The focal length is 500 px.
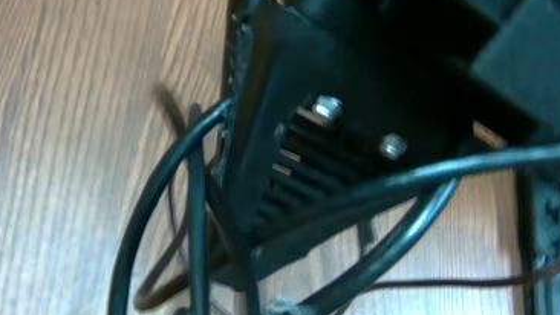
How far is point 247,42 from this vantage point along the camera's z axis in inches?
4.44

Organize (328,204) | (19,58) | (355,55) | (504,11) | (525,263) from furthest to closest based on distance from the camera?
(525,263)
(19,58)
(328,204)
(355,55)
(504,11)

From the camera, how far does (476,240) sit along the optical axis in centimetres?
48.3

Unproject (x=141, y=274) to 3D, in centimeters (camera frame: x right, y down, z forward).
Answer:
(-11.2, 9.4, 39.2)

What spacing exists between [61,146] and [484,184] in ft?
1.310

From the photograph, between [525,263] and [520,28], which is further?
[525,263]

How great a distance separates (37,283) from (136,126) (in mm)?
154

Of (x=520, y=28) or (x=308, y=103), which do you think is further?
(x=308, y=103)

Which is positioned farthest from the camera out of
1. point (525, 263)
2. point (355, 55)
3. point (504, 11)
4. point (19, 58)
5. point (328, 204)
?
point (525, 263)

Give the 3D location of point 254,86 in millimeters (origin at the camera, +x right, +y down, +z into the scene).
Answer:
(-6, -15, 108)

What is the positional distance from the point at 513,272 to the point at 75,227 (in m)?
0.395

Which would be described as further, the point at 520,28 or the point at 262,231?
the point at 262,231

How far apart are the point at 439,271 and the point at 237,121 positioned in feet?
1.300

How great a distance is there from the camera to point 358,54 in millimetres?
104

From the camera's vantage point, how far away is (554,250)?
1.559 ft

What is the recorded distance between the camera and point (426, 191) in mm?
119

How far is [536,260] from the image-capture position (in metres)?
0.472

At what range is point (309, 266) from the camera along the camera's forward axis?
16.99 inches

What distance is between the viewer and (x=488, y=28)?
0.281 feet

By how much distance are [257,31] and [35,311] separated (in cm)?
34.5

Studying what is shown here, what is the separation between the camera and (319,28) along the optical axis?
9.9 cm

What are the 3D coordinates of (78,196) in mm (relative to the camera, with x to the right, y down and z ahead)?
(-168, 32, 399)

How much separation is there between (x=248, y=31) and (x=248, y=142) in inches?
0.99
